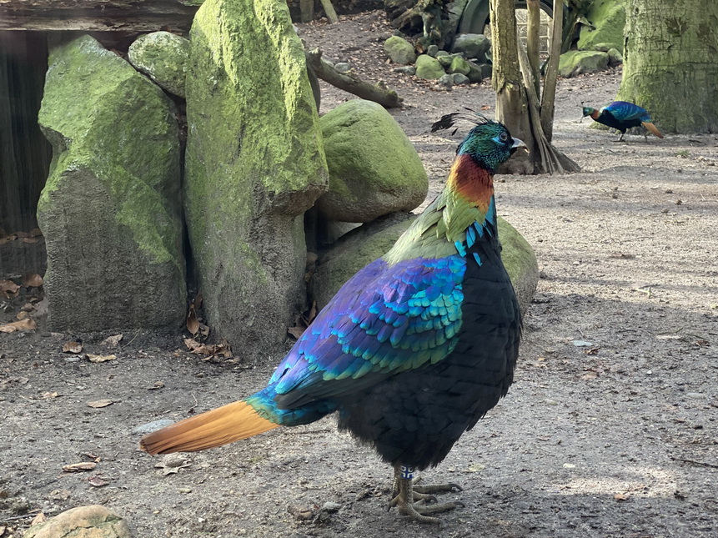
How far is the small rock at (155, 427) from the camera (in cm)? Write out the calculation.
Endpoints: (134, 433), (171, 419)
Real span ≈ 18.2 cm
Apparent span = √((171 − 134)² + (433 − 419)²) = 40 px
Focal length ≈ 890 px
Distance = focal length × real span / apparent span = 890 × 18.2 / 40 = 404.9 cm
